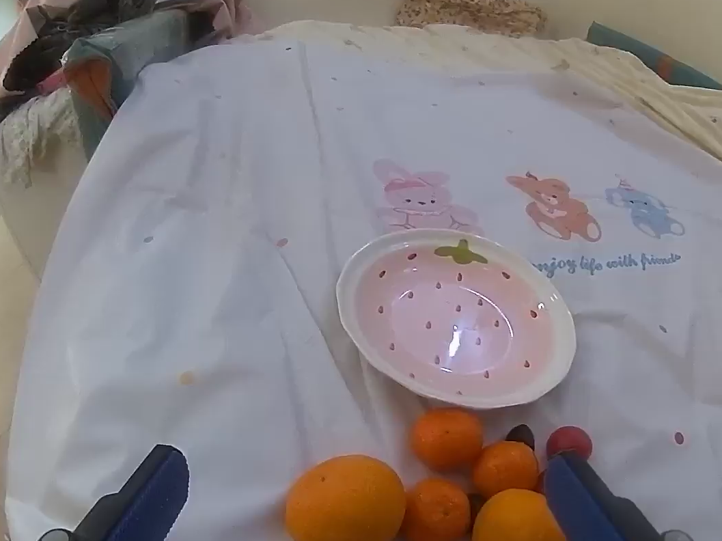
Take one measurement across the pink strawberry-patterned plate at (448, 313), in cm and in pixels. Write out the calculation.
Real span ≈ 19.9 cm
Edge pixels: (336, 284), (575, 350)
Span in pixels = √((575 - 336)² + (350 - 284)²) = 248 px
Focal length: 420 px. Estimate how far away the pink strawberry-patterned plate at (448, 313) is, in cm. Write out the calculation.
Depth = focal length × real span / span in pixels = 420 × 19.9 / 248 = 33.7 cm
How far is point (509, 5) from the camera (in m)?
1.259
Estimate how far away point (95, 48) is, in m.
0.315
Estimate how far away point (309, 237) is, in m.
0.387
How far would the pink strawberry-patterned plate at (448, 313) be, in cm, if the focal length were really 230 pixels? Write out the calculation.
Depth = focal length × real span / span in pixels = 230 × 19.9 / 248 = 18.5 cm
